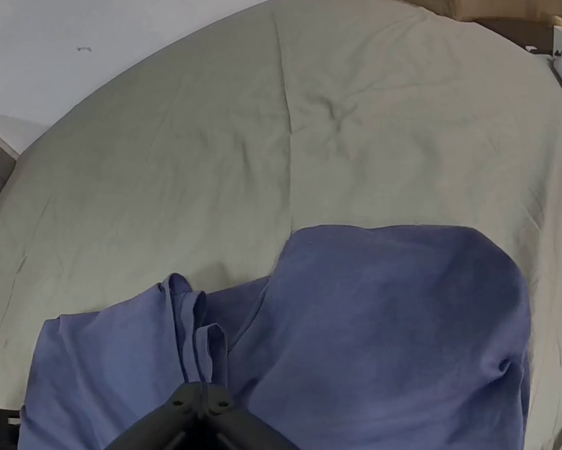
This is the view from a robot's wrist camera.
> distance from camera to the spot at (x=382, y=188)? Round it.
~26 cm
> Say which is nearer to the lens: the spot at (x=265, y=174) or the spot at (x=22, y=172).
the spot at (x=265, y=174)
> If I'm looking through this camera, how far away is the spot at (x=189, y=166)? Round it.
~36 cm
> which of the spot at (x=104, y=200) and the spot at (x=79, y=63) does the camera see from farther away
the spot at (x=79, y=63)
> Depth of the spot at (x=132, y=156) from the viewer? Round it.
~42 cm
